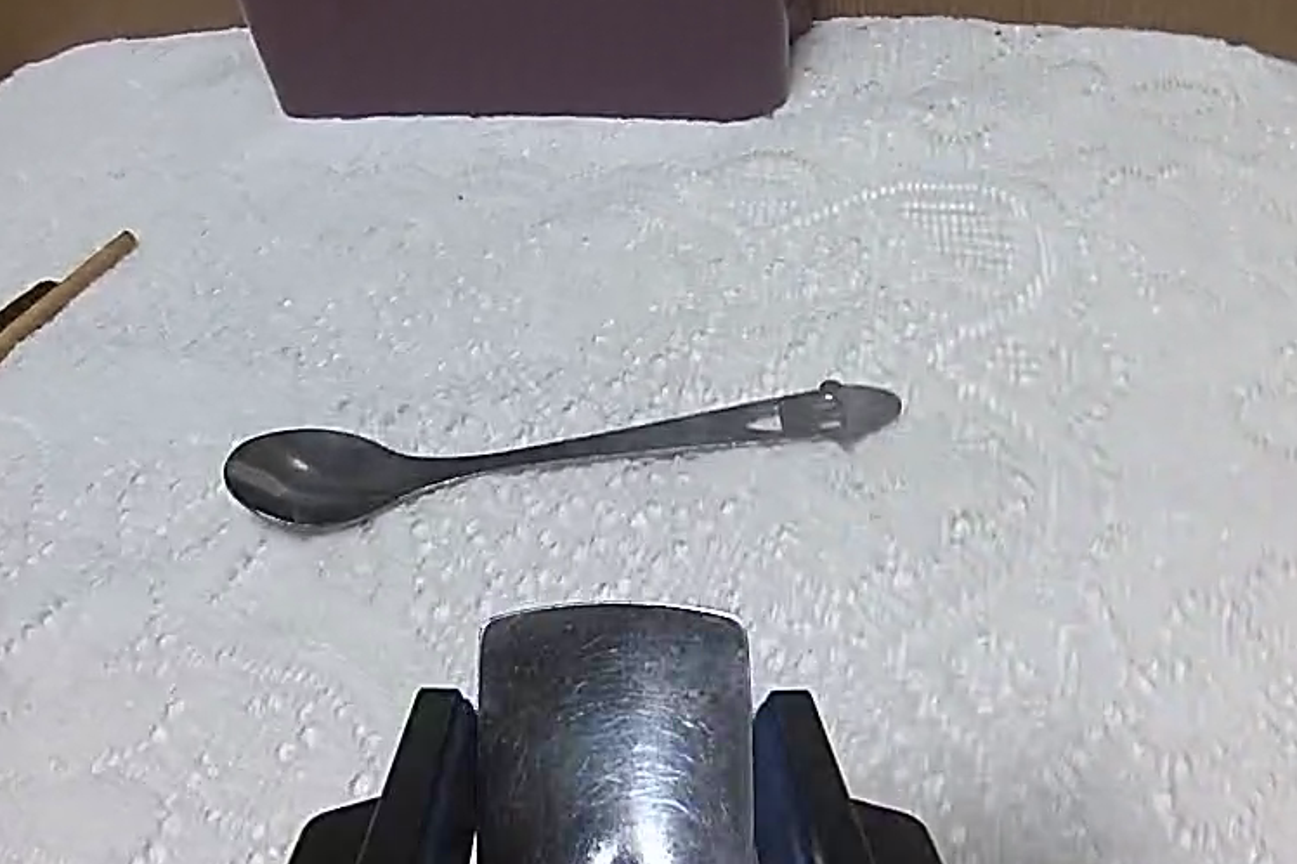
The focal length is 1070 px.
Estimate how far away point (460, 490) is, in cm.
21.3
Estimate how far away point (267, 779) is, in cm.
17.3
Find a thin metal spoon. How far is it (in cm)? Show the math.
Pixel: (314, 481)
Opposite edges: (228, 486), (881, 427)
Apparent span = √((881 - 228)² + (486 - 427)²) = 656 px
Actual span ≈ 13.5 cm
Depth = focal length · actual span / apparent span = 1070 · 13.5 / 656 = 22.0 cm
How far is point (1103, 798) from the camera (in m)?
0.147
